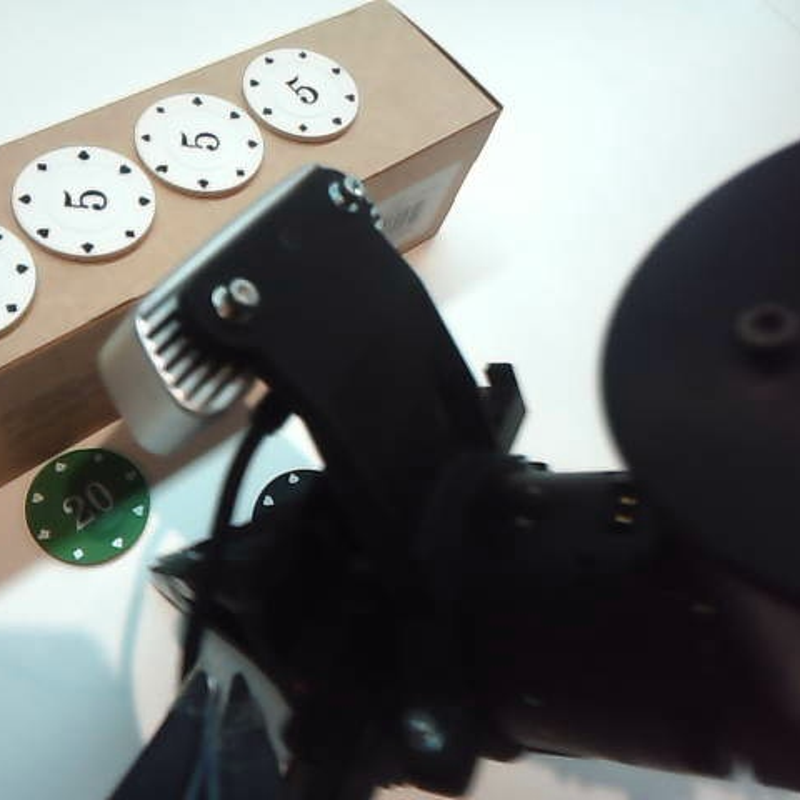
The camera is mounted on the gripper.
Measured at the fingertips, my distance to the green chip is sixteen centimetres.
